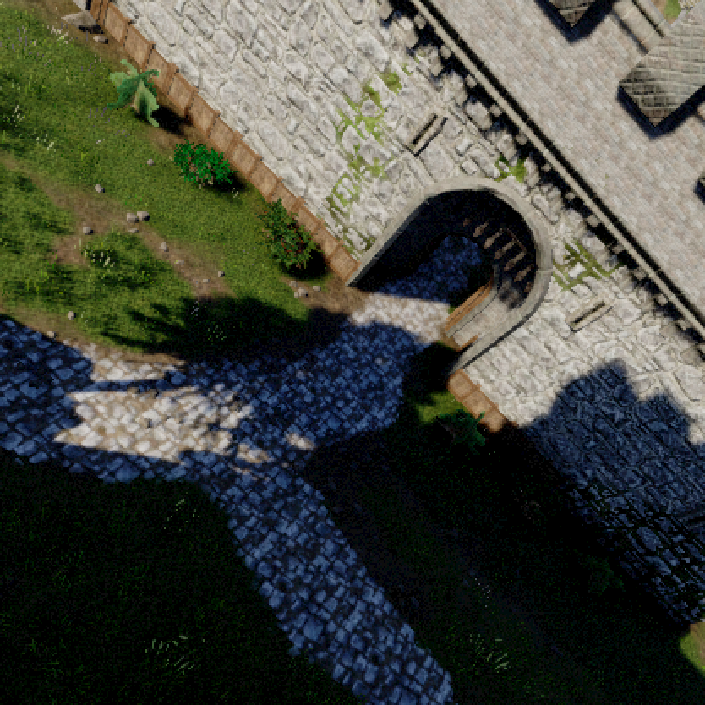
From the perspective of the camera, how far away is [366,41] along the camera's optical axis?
1650cm

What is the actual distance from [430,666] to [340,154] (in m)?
15.5

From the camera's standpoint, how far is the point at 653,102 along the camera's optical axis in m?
12.9

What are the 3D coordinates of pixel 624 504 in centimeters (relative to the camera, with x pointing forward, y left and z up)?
(1929, -1027, -576)

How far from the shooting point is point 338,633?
12252mm

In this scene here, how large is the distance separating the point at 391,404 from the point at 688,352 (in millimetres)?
9301

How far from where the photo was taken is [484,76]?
49.2ft

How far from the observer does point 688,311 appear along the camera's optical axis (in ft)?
49.1

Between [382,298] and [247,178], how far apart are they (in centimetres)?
647

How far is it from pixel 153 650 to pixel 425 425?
11141mm

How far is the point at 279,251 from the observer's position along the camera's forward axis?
723 inches

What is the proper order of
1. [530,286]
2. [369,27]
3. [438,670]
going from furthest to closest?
[530,286], [369,27], [438,670]

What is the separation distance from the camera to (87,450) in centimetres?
1234

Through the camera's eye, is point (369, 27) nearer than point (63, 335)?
No

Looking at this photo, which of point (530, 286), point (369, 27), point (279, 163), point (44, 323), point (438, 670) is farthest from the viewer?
point (279, 163)

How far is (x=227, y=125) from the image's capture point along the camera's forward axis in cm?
1993

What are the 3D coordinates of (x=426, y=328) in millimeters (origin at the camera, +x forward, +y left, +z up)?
(21902, -3052, 855)

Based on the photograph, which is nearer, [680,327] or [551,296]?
[680,327]

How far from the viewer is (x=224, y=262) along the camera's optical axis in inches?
700

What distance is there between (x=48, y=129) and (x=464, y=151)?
11986 millimetres

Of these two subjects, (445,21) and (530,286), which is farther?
(530,286)

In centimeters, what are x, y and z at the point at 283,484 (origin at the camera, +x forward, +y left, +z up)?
(1443, 184, -361)

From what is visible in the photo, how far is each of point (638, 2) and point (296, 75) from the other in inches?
383
